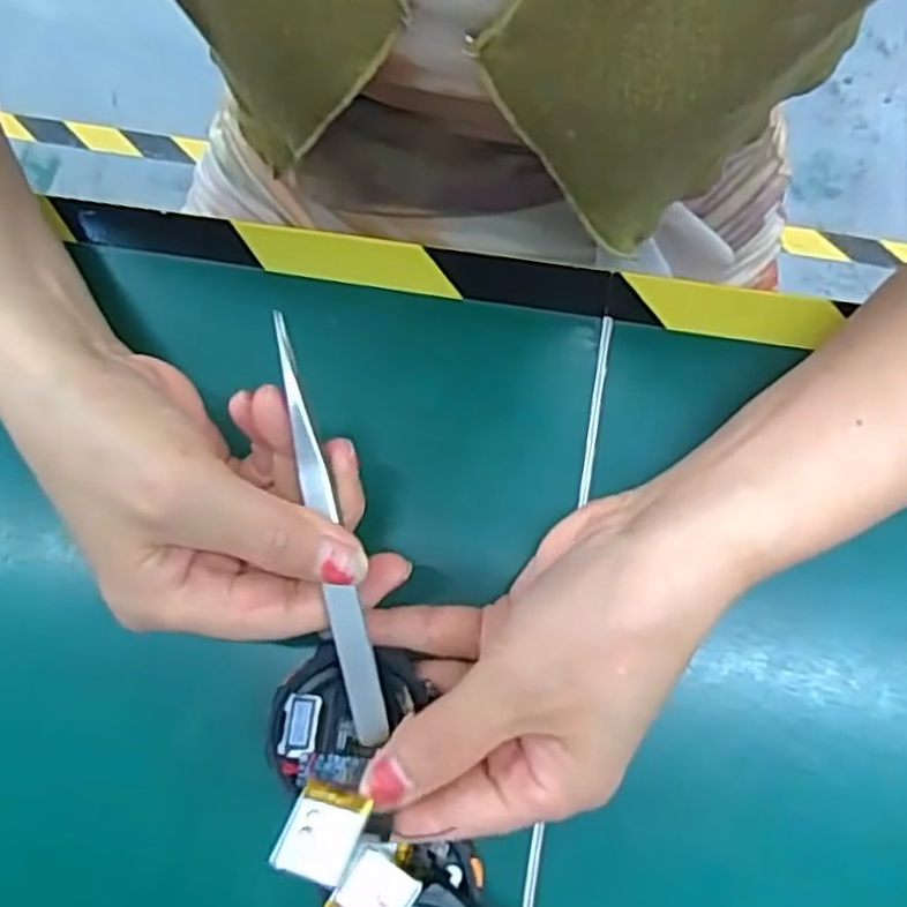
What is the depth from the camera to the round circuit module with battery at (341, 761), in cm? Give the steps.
Edge pixels: (414, 669), (362, 836)
Physical span across the line of sight ≈ 4.9 cm
Apparent span = √((414 − 362)² + (836 − 669)²) = 175 px
Focal length ≈ 820 px
Distance = focal length × physical span / apparent span = 820 × 4.9 / 175 = 23.0 cm
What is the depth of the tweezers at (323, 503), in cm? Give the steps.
Edge pixels: (274, 317), (377, 746)
Physical span across the line of sight ≈ 13.0 cm
Apparent span = √((377 − 274)² + (746 − 317)²) = 441 px
Distance = focal length × physical span / apparent span = 820 × 13.0 / 441 = 24.2 cm
